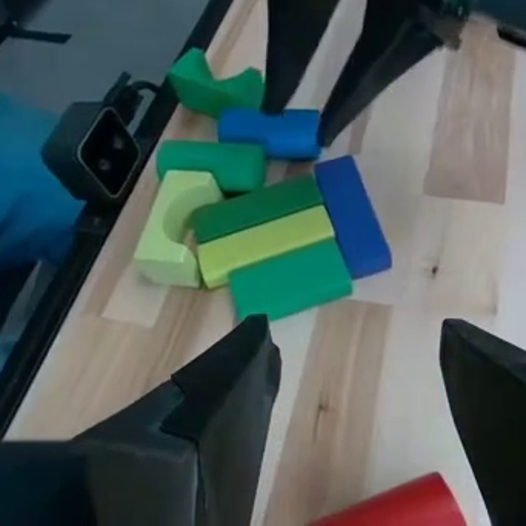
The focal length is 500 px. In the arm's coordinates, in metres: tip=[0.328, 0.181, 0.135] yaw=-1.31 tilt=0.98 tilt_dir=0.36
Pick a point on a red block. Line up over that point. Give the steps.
Red block: pixel (399, 502)
Spot straight below the gripper: (384, 470)
Error right in the image ≈ 0.005 m
Error up in the image ≈ -0.016 m
Image right, in the arm's axes = (cos(yaw), sin(yaw)) = (cos(-1.31), sin(-1.31)) = (0.258, -0.966)
Image up, in the arm's axes = (-sin(yaw), cos(yaw)) = (0.966, 0.258)
Move = error right × image right + error up × image up = 0.005 × (0.258, -0.966) + (-0.016) × (0.966, 0.258) = (-0.014, -0.009) m
Goal = tip + move = (0.328, 0.181) + (-0.014, -0.009) = (0.314, 0.172) m
Distance to move = √((-0.014)² + (-0.009)²) = 0.017 m
Lined up already (within 0.02 m)? 0.017 < 0.02, so yes
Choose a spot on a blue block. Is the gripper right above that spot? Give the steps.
Blue block: pixel (269, 131)
Spot straight below the gripper: (384, 470)
Error right in the image ≈ -0.053 m
Error up in the image ≈ 0.188 m
Image right, in the arm's axes = (cos(yaw), sin(yaw)) = (cos(-1.31), sin(-1.31)) = (0.258, -0.966)
Image up, in the arm's axes = (-sin(yaw), cos(yaw)) = (0.966, 0.258)
Move = error right × image right + error up × image up = -0.053 × (0.258, -0.966) + 0.188 × (0.966, 0.258) = (0.168, 0.100) m
Goal = tip + move = (0.328, 0.181) + (0.168, 0.100) = (0.496, 0.281) m
Distance to move = √(0.168² + 0.100²) = 0.196 m
Lined up (within 0.02 m)? 0.196 ≥ 0.02, so no
